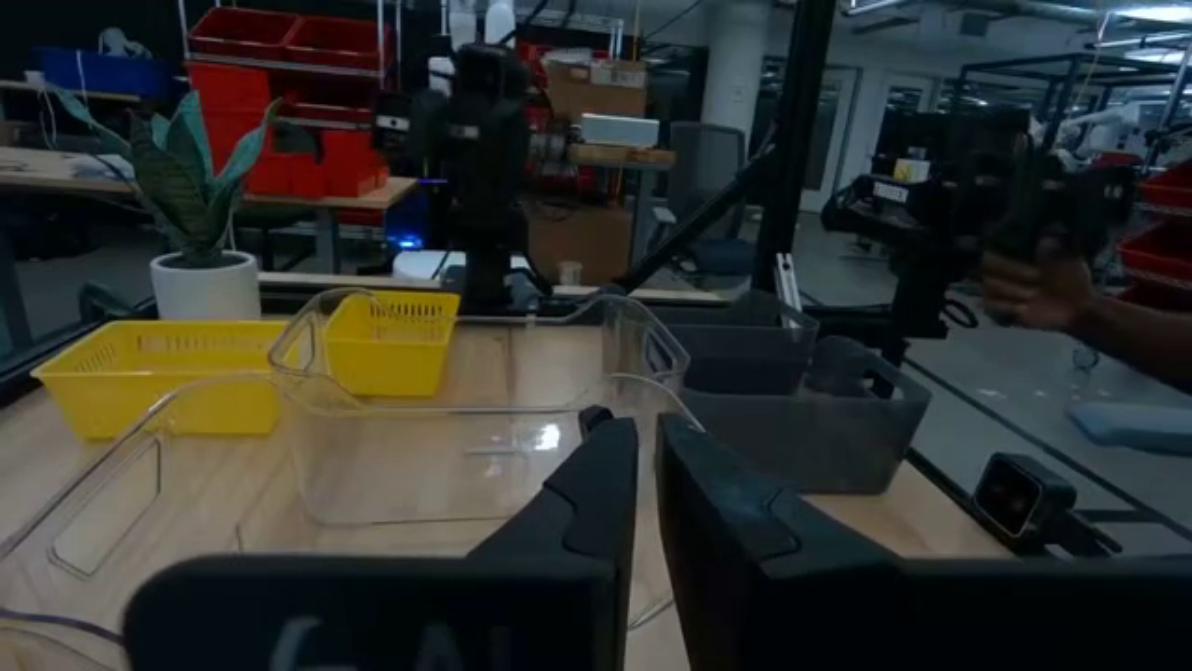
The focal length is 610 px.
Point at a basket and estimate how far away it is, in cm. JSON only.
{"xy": [375, 325], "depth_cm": 65.2}
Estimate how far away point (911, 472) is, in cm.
50.6
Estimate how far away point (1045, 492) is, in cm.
41.0
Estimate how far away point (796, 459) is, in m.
0.456
